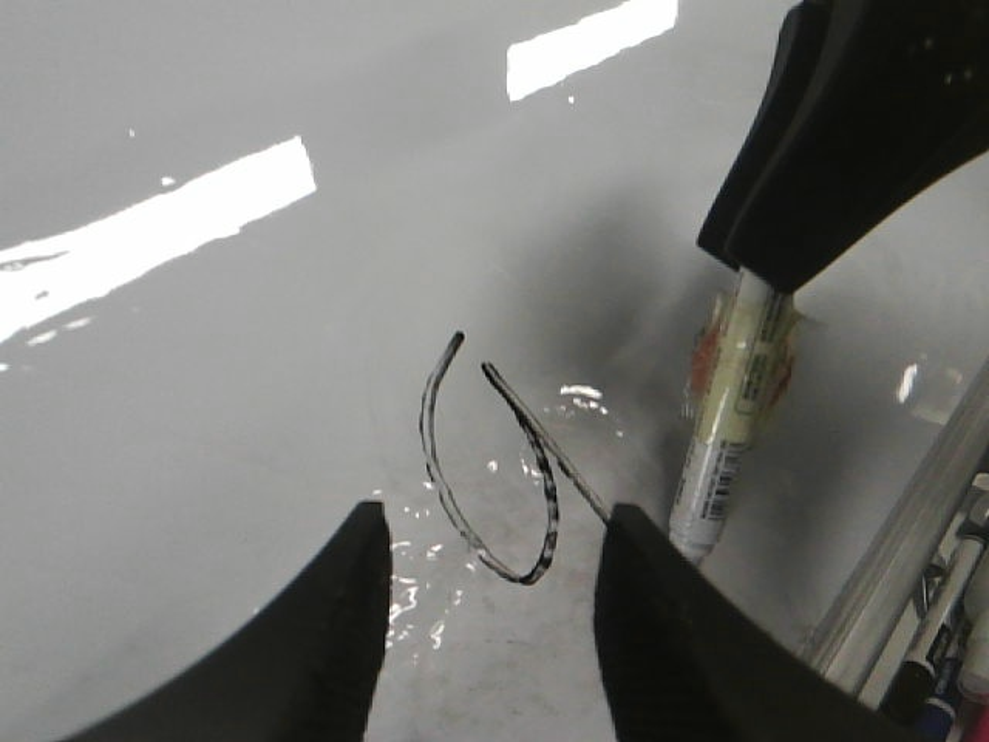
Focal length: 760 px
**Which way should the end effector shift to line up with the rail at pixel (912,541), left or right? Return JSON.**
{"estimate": "right"}

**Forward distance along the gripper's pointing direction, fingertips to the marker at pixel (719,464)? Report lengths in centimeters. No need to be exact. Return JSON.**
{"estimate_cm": 8}

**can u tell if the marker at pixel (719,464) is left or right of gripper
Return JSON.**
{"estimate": "right"}

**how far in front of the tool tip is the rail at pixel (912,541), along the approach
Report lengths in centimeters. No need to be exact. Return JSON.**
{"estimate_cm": 15}

